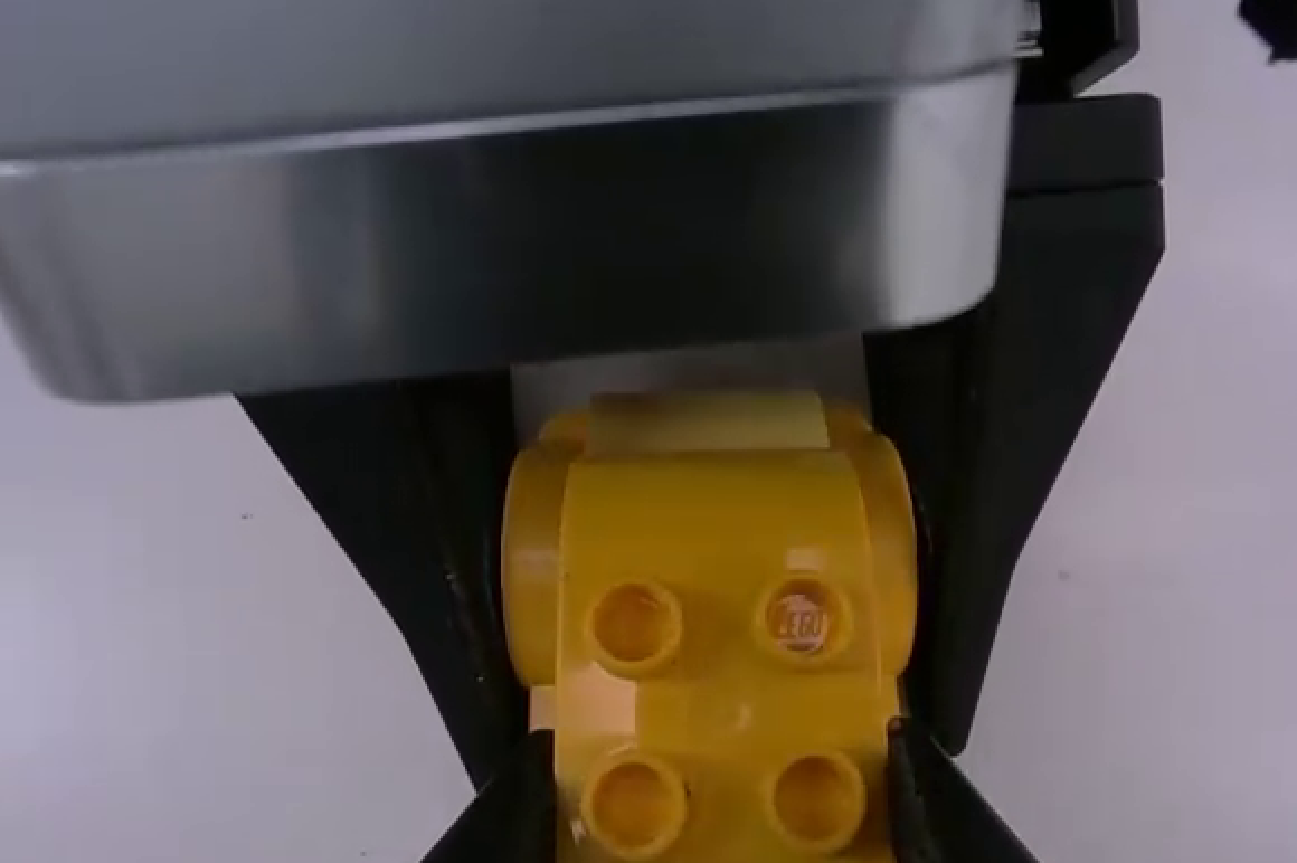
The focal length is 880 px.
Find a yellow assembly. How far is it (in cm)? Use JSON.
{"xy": [707, 546], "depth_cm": 8.4}
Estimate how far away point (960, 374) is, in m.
0.095
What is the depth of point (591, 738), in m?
0.082
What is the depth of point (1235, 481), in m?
0.149
